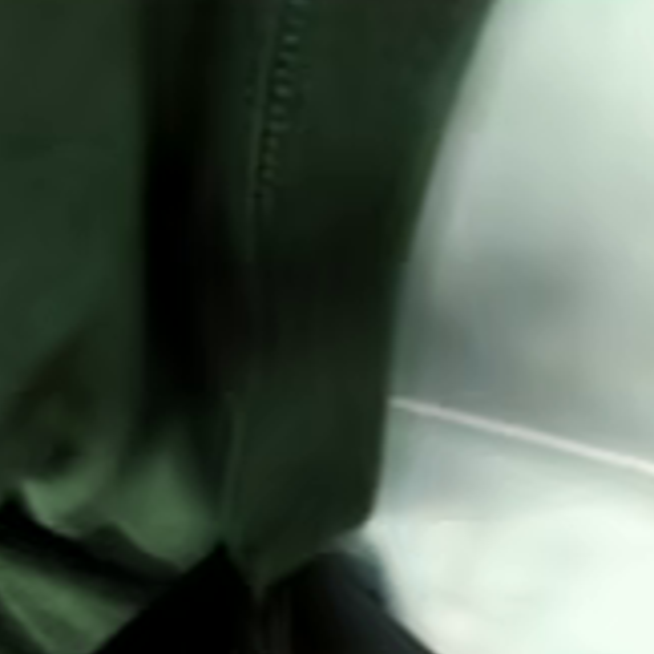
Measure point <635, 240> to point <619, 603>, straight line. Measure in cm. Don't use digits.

Seven centimetres.

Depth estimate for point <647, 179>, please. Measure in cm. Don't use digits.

Eleven centimetres.

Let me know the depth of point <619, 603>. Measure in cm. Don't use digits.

Fifteen centimetres.

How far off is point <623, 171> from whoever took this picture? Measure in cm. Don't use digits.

Eleven centimetres.

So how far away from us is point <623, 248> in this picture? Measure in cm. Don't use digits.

Eleven centimetres.

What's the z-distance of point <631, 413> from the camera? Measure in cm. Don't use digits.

Thirteen centimetres.

